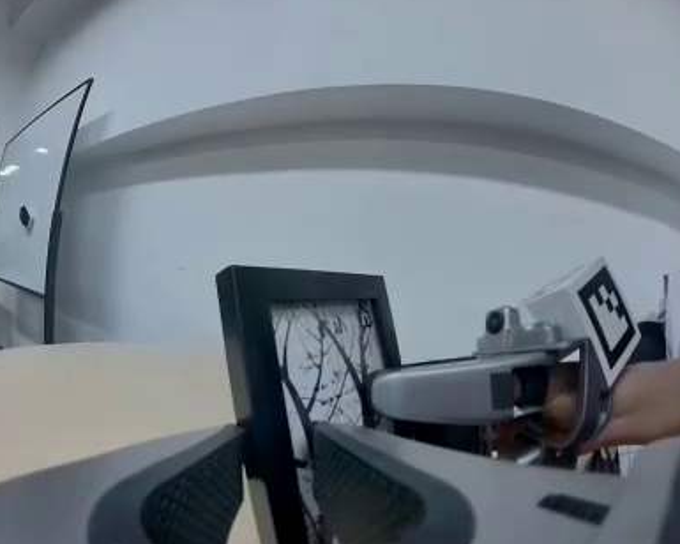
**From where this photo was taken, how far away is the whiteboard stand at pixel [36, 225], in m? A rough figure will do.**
About 0.65 m.

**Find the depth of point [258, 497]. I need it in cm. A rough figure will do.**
About 9 cm.

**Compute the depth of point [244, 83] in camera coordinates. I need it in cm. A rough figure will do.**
About 67 cm.

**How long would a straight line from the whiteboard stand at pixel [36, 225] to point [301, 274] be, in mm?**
About 1323 mm.

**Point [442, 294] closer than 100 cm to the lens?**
Yes.

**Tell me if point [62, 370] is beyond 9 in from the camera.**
Yes.

